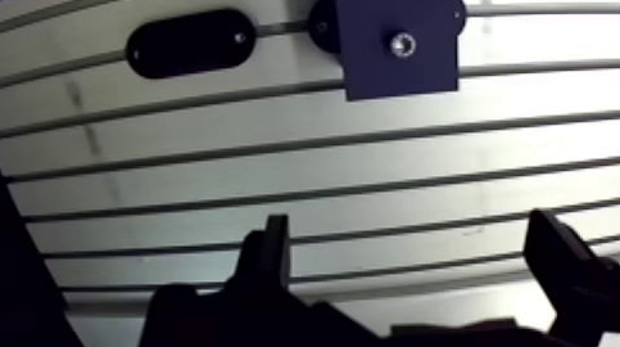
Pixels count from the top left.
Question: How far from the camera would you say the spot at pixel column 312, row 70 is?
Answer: About 0.378 m.

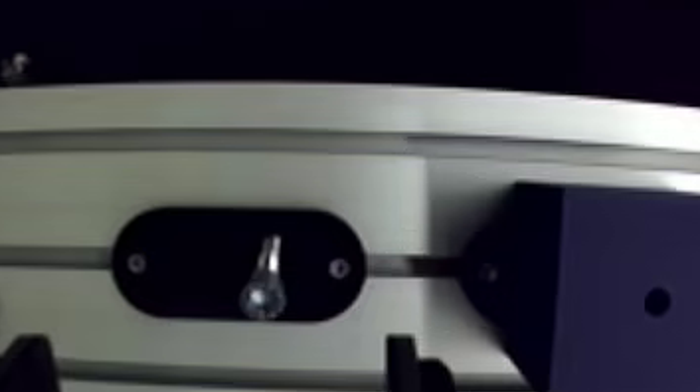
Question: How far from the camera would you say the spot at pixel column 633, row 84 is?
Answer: About 0.320 m.

